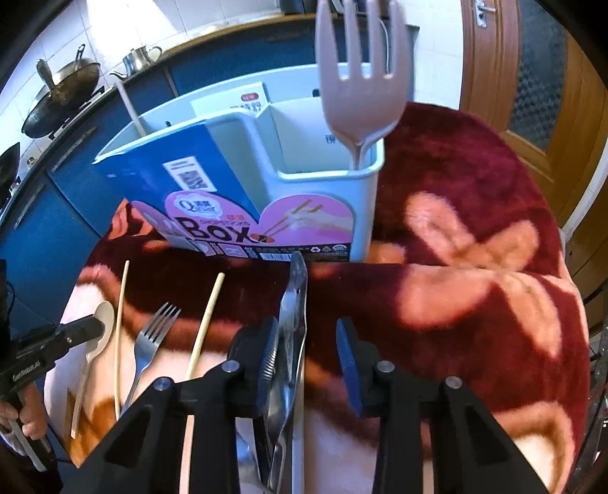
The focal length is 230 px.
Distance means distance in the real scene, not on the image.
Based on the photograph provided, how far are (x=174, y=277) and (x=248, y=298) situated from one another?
0.074m

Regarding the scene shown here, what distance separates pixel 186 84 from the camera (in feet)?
1.280

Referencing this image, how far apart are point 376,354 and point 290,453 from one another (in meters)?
0.070

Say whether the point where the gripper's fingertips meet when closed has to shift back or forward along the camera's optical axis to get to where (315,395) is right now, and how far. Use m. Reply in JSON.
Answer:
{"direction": "back", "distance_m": 0.020}

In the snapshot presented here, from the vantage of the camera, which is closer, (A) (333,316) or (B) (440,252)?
(A) (333,316)

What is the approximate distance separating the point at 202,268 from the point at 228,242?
0.134ft

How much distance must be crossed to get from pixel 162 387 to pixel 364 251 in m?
0.137

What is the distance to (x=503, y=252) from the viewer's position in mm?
144

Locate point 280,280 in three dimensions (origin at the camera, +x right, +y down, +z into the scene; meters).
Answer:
(-0.016, 0.011, 0.152)

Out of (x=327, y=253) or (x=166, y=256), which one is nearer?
(x=327, y=253)

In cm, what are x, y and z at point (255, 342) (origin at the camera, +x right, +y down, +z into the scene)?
(-2.0, 3.2, 9.0)

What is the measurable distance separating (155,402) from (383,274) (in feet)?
0.446

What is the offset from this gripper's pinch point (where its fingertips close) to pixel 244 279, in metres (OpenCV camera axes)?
(-0.042, -0.026, 0.028)

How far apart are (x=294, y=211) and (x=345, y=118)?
0.058 meters

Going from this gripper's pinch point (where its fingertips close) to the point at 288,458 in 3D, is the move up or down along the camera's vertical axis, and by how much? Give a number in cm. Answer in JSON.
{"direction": "down", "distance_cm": 6.2}

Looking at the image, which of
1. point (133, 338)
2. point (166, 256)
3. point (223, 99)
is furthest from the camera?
point (166, 256)

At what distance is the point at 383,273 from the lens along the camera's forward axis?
140 millimetres

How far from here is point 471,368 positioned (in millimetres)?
97

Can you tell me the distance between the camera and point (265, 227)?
0.126 m

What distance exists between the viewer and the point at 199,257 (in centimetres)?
17.8

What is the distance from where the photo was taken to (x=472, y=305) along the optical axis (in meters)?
0.115

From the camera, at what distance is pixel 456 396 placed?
5.7cm

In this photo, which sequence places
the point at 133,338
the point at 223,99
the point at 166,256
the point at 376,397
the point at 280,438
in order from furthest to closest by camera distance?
the point at 166,256 → the point at 133,338 → the point at 223,99 → the point at 280,438 → the point at 376,397

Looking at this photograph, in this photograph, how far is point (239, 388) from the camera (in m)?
0.070

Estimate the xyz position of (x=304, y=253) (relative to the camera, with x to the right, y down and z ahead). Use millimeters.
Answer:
(0, -7, 150)

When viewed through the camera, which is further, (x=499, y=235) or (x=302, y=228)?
(x=499, y=235)

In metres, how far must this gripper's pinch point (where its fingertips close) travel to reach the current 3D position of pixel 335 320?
0.017
